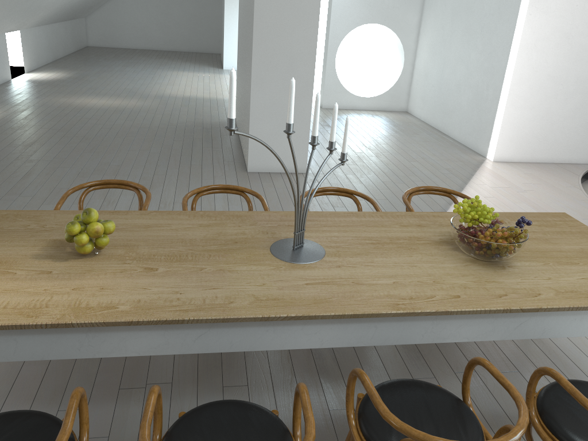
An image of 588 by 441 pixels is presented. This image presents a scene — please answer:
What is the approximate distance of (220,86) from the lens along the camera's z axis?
11388 millimetres

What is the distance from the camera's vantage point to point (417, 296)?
2115mm

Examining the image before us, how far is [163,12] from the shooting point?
17.1 meters

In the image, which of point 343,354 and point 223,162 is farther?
point 223,162

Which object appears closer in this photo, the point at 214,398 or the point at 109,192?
the point at 214,398

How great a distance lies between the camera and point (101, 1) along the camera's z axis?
15574mm

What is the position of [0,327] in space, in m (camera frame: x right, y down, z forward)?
(-1.01, 0.42, 1.75)

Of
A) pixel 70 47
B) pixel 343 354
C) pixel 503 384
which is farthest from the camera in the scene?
pixel 70 47

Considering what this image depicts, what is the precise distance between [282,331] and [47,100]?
8.31m

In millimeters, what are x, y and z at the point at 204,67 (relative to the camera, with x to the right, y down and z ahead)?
(-2497, -3852, 14231)

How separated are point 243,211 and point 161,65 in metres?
12.2

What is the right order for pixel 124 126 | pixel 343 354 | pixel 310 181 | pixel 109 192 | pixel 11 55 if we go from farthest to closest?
1. pixel 11 55
2. pixel 124 126
3. pixel 310 181
4. pixel 109 192
5. pixel 343 354

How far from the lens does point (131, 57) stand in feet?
49.8

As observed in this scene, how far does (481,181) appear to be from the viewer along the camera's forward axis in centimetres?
630

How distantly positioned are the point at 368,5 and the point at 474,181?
184 inches

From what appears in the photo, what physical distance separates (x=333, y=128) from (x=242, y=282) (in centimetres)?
81

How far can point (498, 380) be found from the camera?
1821 millimetres

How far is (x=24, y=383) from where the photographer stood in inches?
102

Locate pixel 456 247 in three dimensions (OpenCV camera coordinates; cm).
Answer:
(82, 22, 258)

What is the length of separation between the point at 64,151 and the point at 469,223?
17.3 ft

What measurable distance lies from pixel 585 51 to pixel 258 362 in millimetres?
6375

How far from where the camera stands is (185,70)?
43.7ft

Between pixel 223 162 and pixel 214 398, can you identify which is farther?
pixel 223 162
